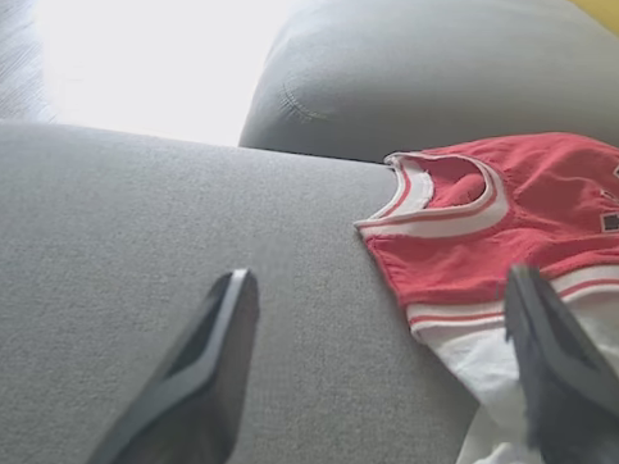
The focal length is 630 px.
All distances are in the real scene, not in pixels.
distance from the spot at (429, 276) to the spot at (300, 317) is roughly 6 centimetres
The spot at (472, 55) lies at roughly 69 centimetres from the camera.
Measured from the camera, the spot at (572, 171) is 35 centimetres away.
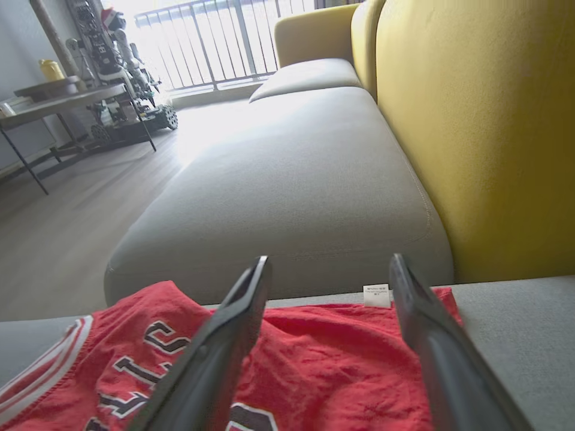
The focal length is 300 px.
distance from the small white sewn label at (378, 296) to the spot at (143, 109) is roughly 275 centimetres
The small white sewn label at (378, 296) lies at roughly 32 centimetres from the camera.
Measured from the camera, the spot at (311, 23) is 204 centimetres away.
